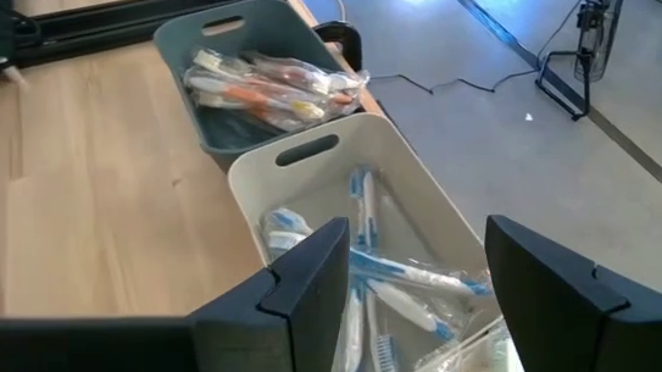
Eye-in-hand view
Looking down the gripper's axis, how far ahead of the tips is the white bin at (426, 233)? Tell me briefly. About 7.8 in.
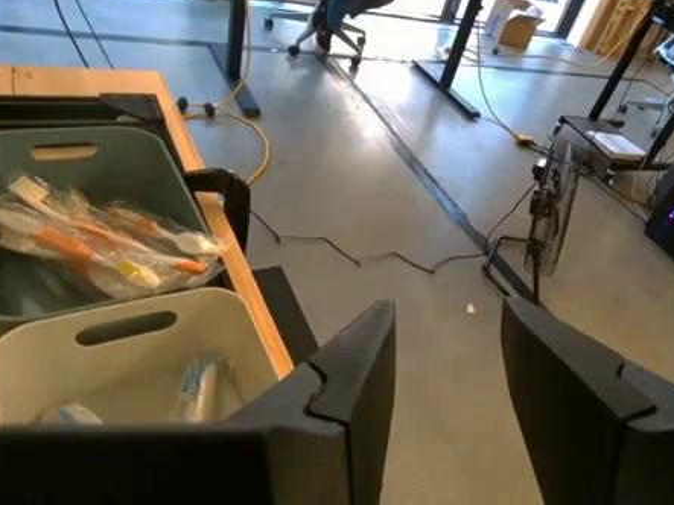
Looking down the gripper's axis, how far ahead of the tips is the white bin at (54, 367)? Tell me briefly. About 5.9 in.
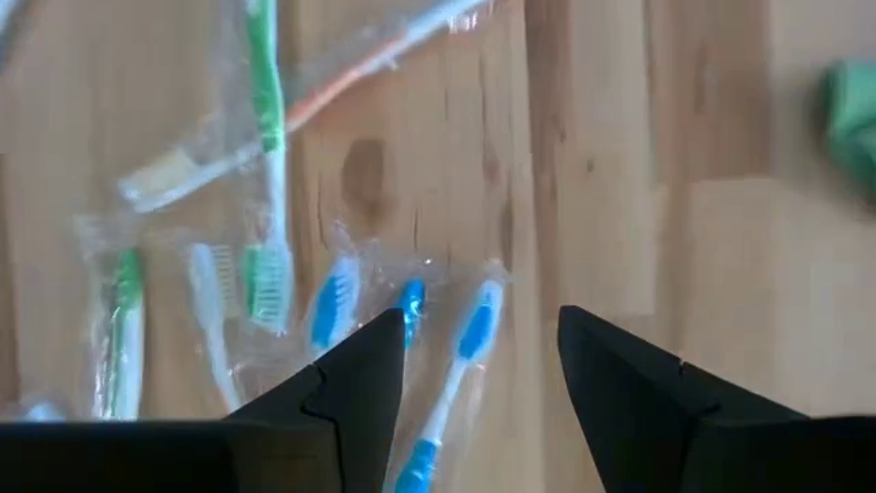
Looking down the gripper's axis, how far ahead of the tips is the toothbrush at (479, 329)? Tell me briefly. About 2.1 in.
